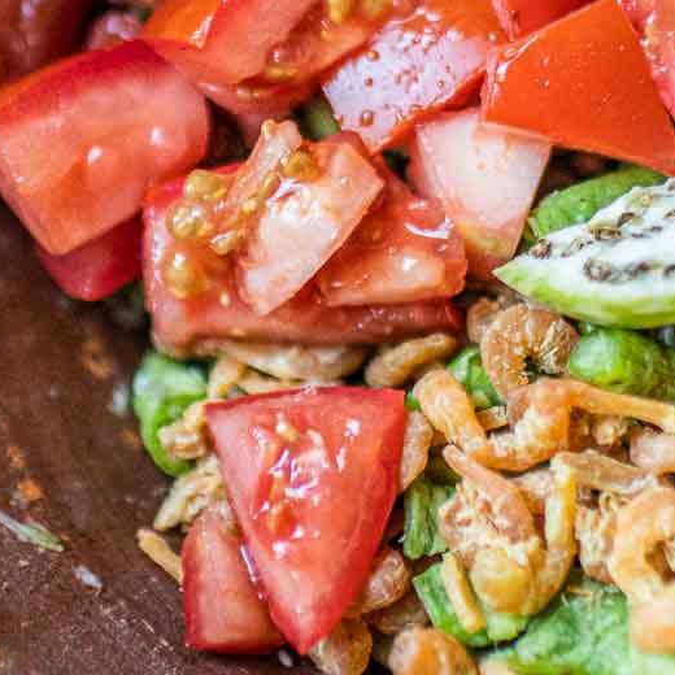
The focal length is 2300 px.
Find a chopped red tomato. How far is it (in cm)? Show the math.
Pixel: (231, 314)
Edge pixels: (144, 269), (452, 332)
Size in the image = sqrt((452 - 144)^2 + (332 - 269)^2) = 314 px
Real size ≈ 4.3 cm
Distance = focal length * real size / size in the image = 2300 * 4.3 / 314 = 31.5 cm
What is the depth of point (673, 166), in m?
0.30
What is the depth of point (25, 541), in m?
0.30
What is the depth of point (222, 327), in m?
0.31
